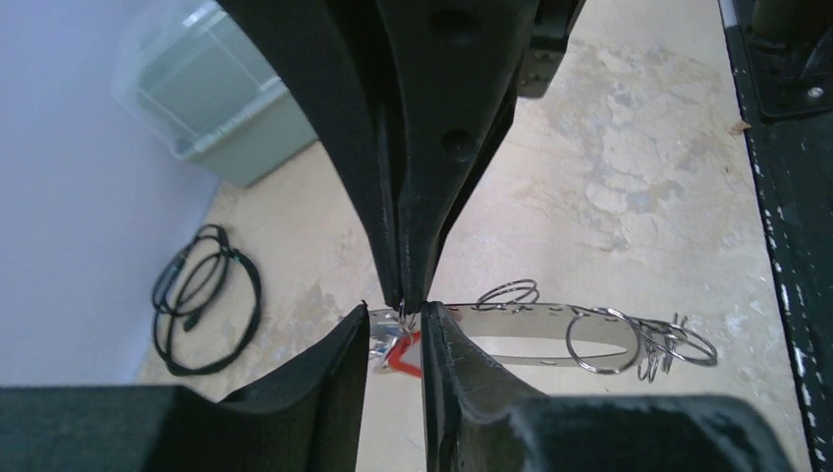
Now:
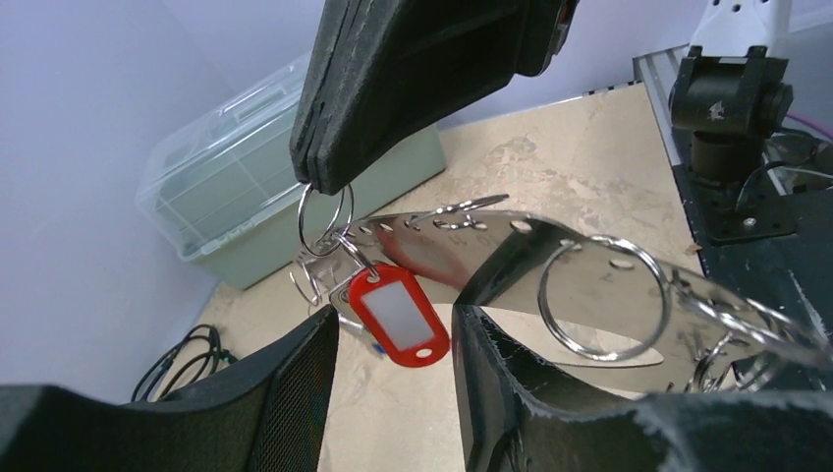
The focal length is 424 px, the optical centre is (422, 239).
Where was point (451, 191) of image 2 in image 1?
hidden
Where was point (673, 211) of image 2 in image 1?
[720, 84]
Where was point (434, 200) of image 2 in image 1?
hidden
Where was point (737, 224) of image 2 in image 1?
[798, 96]
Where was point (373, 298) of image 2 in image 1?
moved
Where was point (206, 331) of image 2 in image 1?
[214, 231]
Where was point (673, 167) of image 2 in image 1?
[726, 29]
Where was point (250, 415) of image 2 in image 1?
on the gripper
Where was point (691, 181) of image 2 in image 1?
[747, 45]
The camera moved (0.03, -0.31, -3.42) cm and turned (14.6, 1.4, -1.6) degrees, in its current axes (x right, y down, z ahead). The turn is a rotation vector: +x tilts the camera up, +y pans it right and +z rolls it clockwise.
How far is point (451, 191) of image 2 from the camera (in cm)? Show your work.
Match in image 1: hidden, so can't triangulate
Depth ≈ 64.7 cm
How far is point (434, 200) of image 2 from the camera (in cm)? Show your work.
Match in image 1: hidden, so can't triangulate
Depth ≈ 64.8 cm
